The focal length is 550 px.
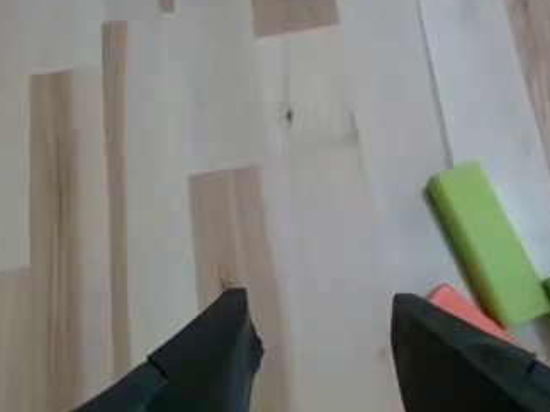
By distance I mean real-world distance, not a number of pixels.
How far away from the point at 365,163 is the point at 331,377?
10.5cm

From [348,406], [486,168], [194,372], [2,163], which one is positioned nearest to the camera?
[194,372]

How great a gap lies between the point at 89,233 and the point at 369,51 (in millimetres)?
175

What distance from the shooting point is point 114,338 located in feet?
0.877

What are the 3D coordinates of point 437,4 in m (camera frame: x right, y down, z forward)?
(0.087, -0.108, 0.296)

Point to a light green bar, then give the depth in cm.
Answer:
[488, 243], 24.5 cm

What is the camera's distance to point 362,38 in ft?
0.971

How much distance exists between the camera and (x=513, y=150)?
0.886 ft

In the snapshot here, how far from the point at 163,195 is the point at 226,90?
66 millimetres

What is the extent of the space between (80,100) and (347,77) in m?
0.147

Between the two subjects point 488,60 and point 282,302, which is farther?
point 488,60

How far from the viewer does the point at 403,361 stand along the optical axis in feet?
0.314

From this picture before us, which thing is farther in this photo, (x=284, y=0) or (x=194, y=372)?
(x=284, y=0)

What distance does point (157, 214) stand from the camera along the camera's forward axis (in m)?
0.282

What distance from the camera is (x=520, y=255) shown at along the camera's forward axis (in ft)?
0.797

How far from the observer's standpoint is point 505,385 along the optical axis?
6.7cm

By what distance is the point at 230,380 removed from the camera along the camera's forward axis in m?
0.081

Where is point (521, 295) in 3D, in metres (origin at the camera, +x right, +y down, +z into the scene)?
(0.107, 0.039, 0.237)
